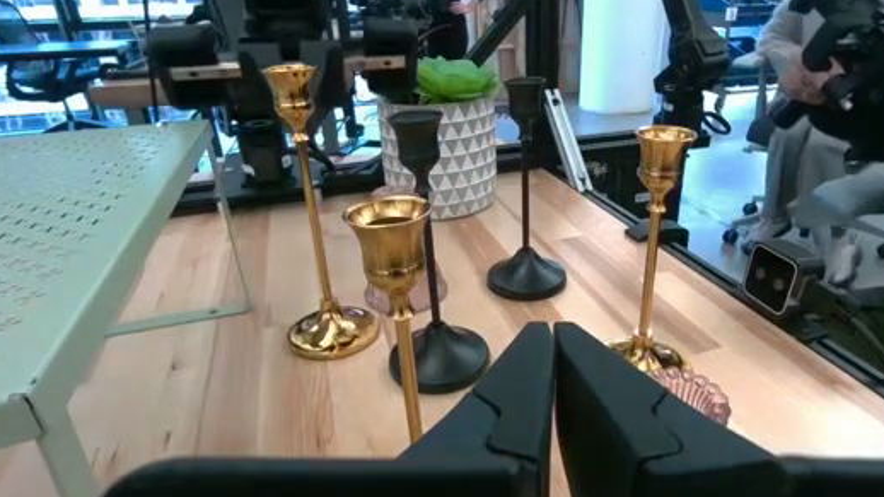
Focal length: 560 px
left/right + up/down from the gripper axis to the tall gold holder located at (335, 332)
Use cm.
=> 13.5 centimetres left, then 13.5 centimetres down
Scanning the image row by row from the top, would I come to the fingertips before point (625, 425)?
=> Yep
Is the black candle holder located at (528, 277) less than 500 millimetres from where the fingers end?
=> Yep
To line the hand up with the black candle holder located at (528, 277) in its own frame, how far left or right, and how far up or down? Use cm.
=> 0.9 centimetres right, then 12.1 centimetres down
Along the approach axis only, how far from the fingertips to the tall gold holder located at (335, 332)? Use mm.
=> Approx. 265 millimetres
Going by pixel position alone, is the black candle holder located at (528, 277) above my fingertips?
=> Yep
